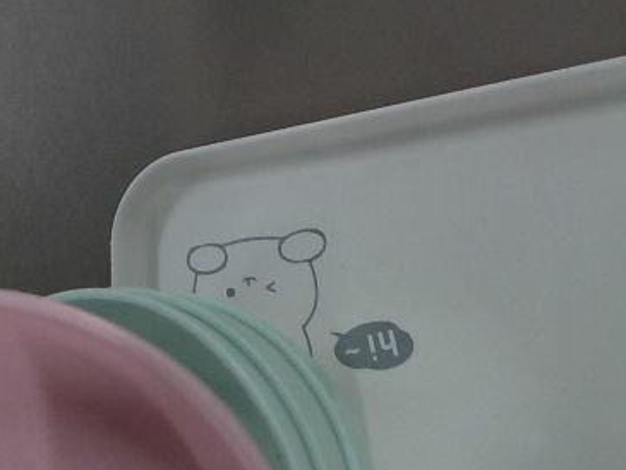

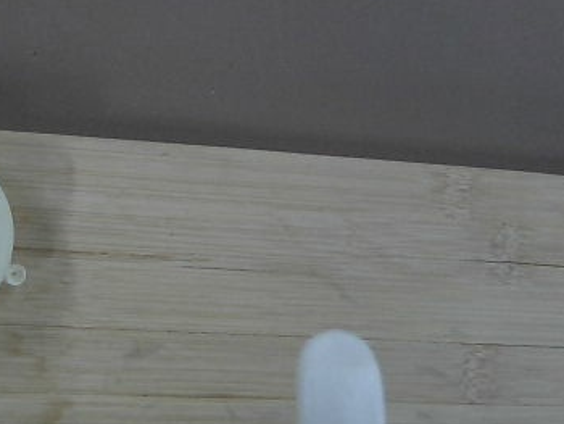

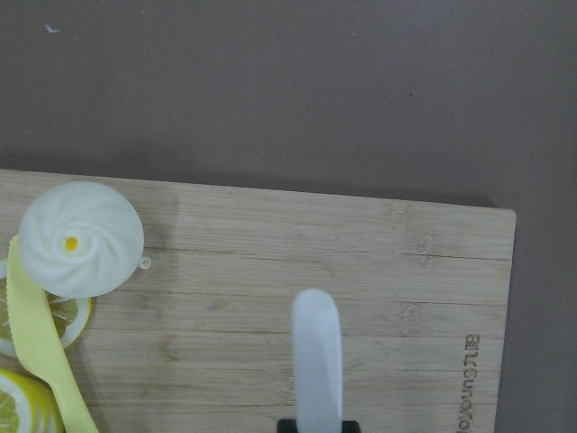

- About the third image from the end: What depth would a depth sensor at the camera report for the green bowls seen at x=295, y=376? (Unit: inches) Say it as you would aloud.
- Nine inches
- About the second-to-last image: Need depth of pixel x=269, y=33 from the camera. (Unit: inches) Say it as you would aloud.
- Eleven inches
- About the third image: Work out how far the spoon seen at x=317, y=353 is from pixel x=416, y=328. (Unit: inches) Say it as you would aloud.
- Six inches
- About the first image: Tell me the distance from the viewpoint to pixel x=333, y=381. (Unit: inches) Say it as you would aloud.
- Eleven inches
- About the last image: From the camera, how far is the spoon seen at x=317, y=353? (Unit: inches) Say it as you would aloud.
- Six inches
